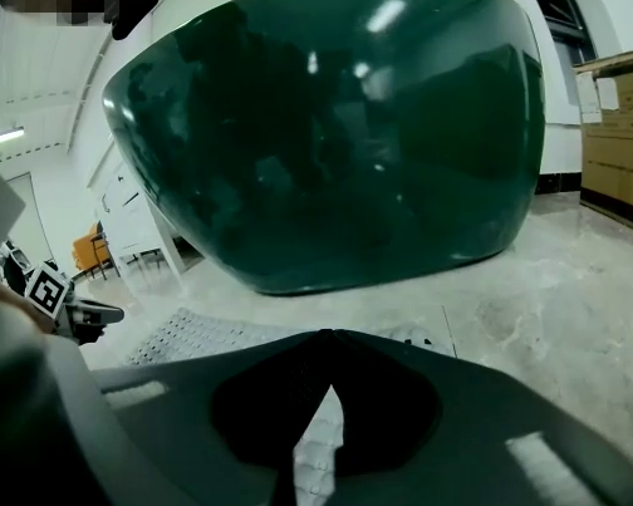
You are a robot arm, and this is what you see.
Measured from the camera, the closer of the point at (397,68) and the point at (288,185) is the point at (397,68).
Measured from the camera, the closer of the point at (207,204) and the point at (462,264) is the point at (207,204).
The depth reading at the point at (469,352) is 20.7 cm.
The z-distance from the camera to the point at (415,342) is 25.4 cm.
